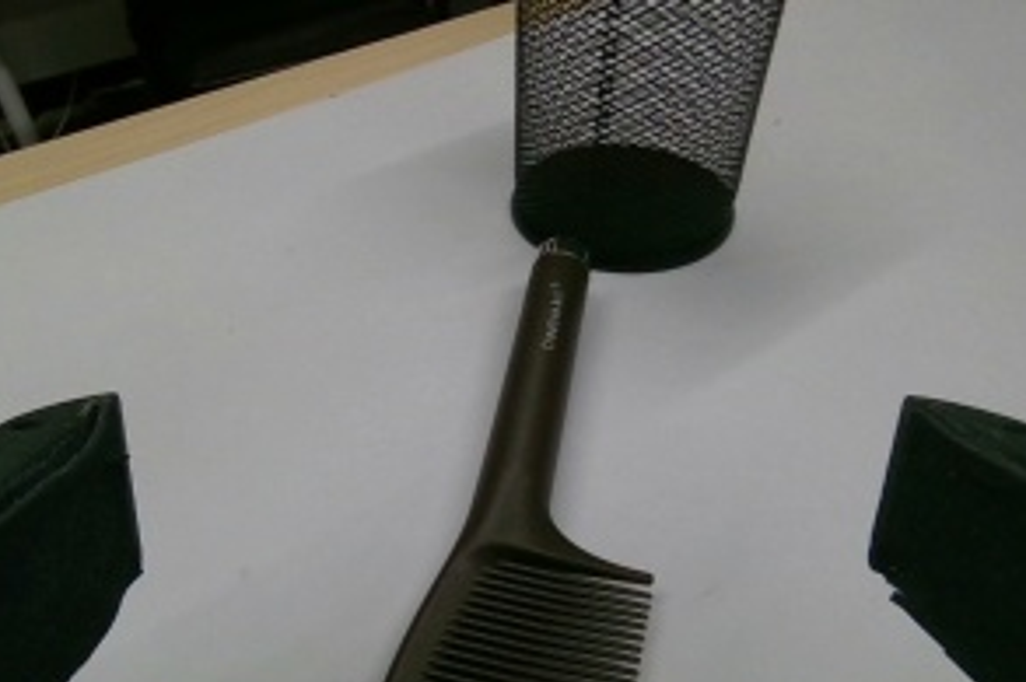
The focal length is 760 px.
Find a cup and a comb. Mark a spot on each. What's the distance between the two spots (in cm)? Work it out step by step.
Cup: at (642, 106), depth ~ 22.7 cm
Comb: at (509, 666), depth ~ 15.9 cm
Gap in the image plane ~ 15.2 cm
Depth gap = 22.7 - 15.9 = 6.8 cm
Distance = sqrt(gap in the image plane**2 + depth gap**2) = sqrt(15.2**2 + 6.8**2) = 16.7 cm
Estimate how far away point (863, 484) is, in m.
0.20
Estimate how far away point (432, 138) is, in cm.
34.2
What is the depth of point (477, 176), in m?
0.32
